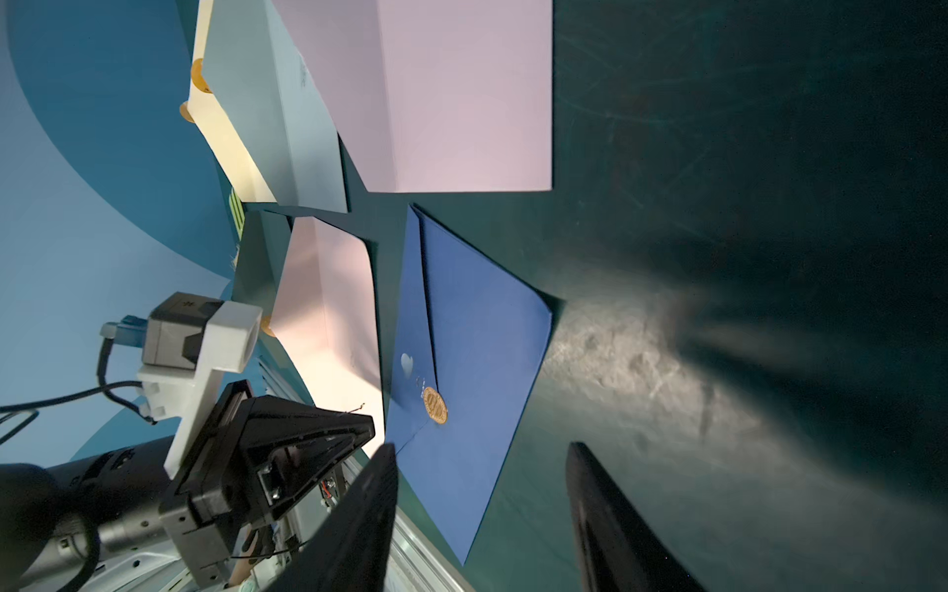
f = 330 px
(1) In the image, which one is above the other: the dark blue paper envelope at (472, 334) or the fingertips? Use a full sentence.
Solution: In the image, the dark blue paper envelope at (472, 334) is above the fingertips.
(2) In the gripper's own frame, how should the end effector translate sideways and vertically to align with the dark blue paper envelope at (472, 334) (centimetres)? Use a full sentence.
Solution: Aligning the claw with the dark blue paper envelope at (472, 334) in the gripper's own frame takes 0.2 centimetres left and 2.0 centimetres down.
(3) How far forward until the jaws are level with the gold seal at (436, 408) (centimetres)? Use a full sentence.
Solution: The approach depth from the fingertips to the gold seal at (436, 408) is about 10.2 centimetres.
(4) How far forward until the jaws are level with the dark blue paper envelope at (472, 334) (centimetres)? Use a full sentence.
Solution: The approach depth from the fingertips to the dark blue paper envelope at (472, 334) is about 8.8 centimetres.
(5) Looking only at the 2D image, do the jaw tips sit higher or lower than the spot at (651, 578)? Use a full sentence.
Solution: The jaw tips are higher in the 2D image.
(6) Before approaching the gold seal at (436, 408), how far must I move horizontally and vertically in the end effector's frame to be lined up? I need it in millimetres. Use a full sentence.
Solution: To line the gripper up with the gold seal at (436, 408) in its own frame, it should move 27 millimetres left and 88 millimetres down.
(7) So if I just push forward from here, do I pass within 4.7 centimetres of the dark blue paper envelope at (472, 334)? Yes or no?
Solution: yes
